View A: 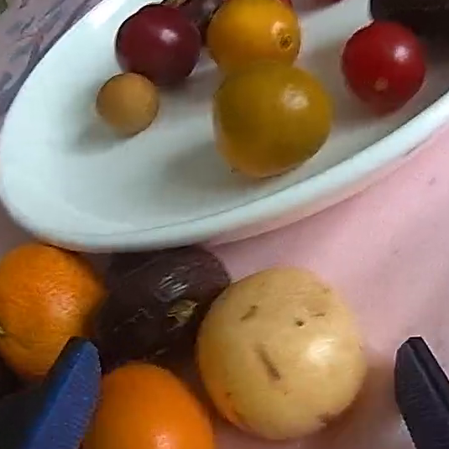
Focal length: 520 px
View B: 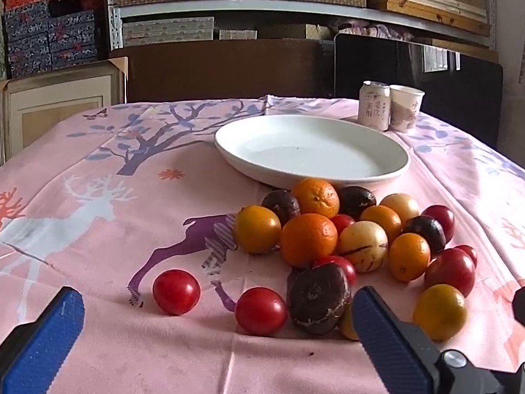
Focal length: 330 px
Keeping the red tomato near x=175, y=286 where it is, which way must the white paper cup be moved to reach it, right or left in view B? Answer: left
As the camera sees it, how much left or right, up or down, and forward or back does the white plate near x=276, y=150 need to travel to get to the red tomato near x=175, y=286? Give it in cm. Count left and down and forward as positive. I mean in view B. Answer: 10.9, 12.4, -25.0
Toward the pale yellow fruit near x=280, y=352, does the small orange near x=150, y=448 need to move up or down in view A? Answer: up
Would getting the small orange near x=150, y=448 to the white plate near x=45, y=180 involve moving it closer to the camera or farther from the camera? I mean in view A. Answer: farther
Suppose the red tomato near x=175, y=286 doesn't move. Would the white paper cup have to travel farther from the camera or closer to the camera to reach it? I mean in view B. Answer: closer
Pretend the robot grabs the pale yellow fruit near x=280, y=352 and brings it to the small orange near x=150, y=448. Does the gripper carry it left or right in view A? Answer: left
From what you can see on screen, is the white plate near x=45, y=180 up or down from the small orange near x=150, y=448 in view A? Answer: up
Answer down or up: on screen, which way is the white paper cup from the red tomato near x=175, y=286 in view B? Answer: up
